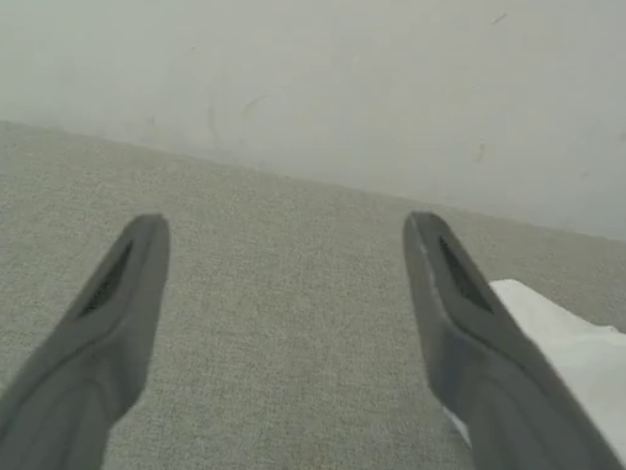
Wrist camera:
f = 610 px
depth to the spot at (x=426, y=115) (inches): 22.6
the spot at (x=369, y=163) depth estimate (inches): 24.0
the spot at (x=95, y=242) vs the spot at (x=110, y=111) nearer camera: spot at (x=95, y=242)
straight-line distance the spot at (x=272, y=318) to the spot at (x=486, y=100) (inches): 13.7
